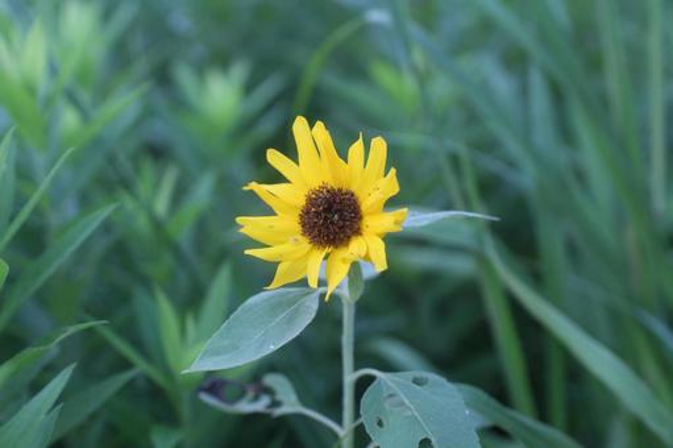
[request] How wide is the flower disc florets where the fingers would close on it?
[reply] ~0.026 m
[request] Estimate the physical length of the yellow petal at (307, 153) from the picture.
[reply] ~0.030 m
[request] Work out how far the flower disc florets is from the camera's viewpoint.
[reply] ~0.558 m
